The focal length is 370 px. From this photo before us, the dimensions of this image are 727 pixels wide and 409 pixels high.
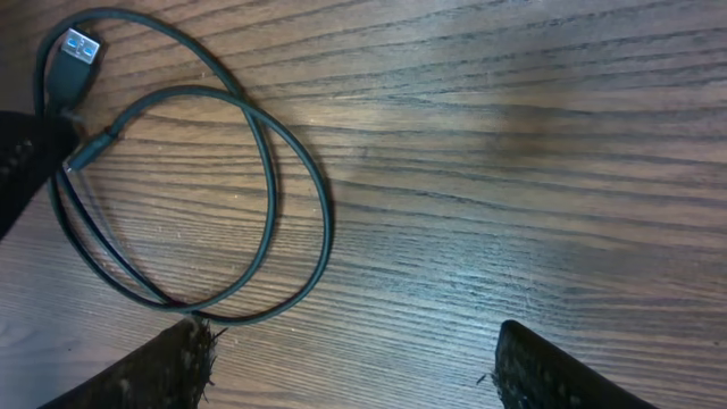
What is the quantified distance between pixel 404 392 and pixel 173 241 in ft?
0.484

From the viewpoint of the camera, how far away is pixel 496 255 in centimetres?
14.6

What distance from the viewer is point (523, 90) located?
123mm

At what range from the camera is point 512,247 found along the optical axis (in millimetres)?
143

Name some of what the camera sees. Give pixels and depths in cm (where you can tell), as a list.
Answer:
- blue-tongued USB plug (80,46): 16.9 cm
- cables (326,227)
- wooden table (511,170): 13.3 cm

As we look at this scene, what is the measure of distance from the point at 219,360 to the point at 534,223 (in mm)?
197

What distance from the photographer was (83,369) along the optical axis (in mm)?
285

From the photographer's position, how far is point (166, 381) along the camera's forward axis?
0.076m

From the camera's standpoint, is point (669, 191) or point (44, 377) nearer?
point (669, 191)

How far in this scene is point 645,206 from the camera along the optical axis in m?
0.123

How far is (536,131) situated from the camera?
0.415 feet

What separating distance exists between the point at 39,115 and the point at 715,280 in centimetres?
30.8

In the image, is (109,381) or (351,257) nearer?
(109,381)

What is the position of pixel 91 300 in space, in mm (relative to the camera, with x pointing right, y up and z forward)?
(-182, -66, 248)

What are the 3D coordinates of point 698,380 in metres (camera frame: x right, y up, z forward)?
(0.127, -0.067, 0.138)

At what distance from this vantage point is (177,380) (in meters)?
0.081

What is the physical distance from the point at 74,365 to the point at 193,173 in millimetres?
227

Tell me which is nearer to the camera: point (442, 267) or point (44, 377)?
point (442, 267)
